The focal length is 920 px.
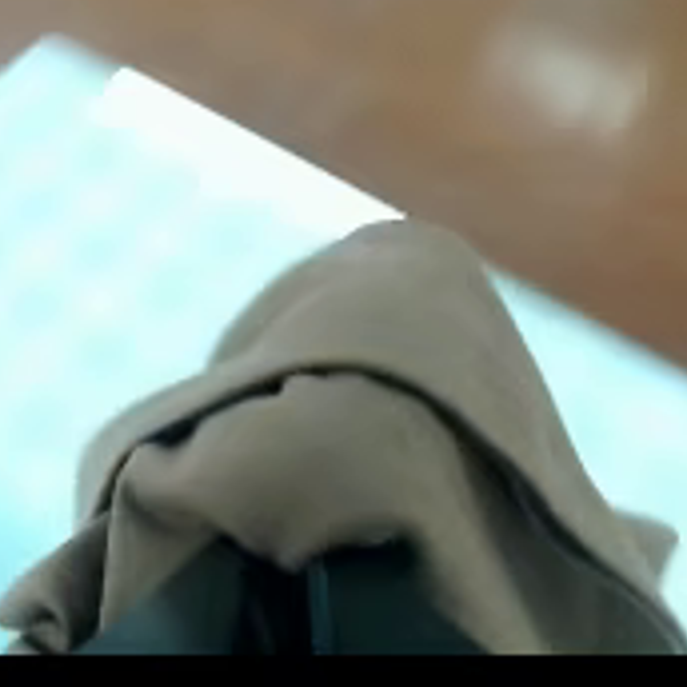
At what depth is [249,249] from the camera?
75.9 cm

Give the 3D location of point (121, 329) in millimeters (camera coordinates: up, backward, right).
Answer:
(11, -720, -177)

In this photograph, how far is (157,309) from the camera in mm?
730

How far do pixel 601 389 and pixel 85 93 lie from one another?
1.795 feet

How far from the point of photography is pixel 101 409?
682mm

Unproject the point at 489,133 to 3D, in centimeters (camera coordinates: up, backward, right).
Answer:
(18.4, -82.3, 12.7)

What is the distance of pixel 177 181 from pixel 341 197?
0.15 meters

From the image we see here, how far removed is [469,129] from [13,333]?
43.0 cm

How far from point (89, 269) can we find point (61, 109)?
7.96 inches

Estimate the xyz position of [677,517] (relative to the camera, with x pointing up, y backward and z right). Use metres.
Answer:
(-0.116, -0.625, 0.220)

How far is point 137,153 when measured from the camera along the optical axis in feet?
2.71

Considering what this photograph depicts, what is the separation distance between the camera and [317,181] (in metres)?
0.79

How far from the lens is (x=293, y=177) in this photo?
0.80 meters

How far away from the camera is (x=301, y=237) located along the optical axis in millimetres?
761

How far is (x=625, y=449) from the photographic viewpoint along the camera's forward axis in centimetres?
65.2

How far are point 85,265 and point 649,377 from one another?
1.481 feet

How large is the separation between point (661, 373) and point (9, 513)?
483 millimetres

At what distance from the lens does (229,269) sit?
0.75m
